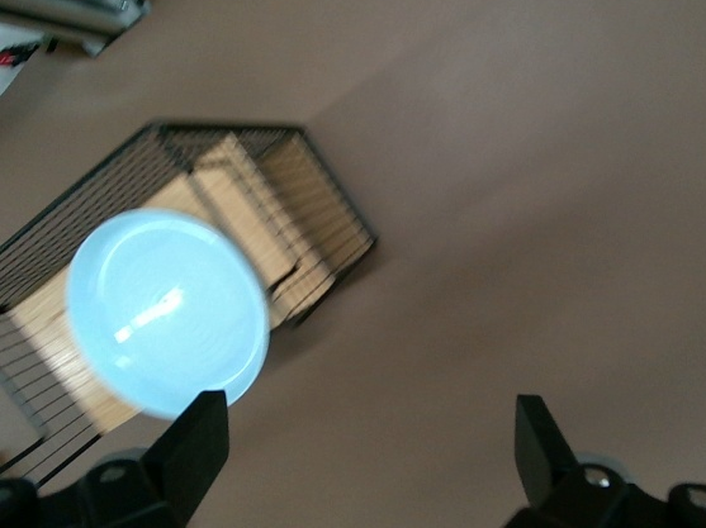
- the pale blue plate at (167, 309) offset from fingertips along pointing direction: 23.9cm
- L/R offset from the gripper to the pale blue plate at (167, 309): 18.7cm left
